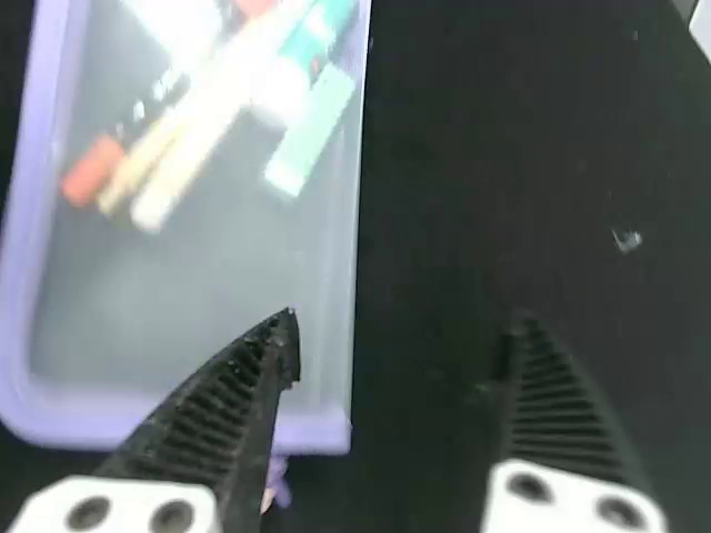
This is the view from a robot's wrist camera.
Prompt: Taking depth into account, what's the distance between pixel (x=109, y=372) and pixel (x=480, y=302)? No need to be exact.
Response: about 7 inches

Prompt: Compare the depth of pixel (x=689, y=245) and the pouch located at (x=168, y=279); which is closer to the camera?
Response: the pouch located at (x=168, y=279)

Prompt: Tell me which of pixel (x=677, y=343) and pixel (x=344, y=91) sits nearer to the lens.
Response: pixel (x=344, y=91)

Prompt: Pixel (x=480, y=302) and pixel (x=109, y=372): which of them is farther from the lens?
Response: pixel (x=480, y=302)

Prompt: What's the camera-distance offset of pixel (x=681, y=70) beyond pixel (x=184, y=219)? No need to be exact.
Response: about 5 inches

